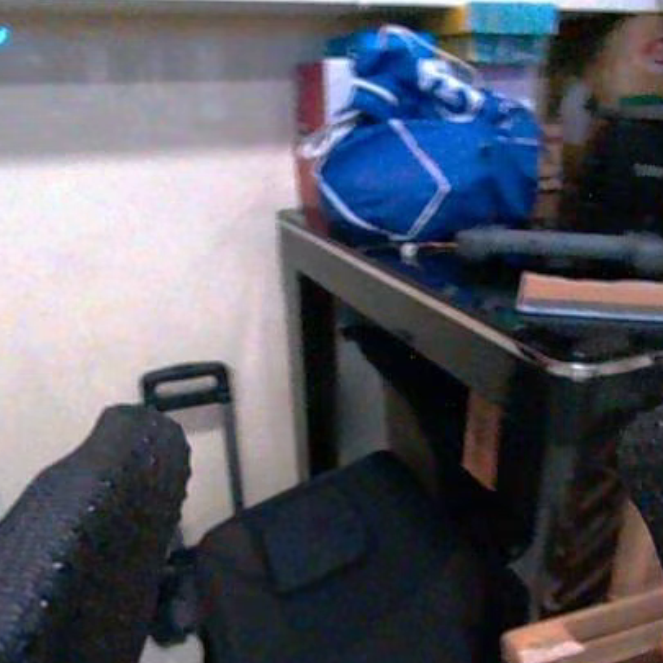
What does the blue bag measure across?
Something like 10.6 in.
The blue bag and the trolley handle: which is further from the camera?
I'd go with the trolley handle.
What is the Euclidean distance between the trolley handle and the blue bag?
Best guess: 20.1 in.
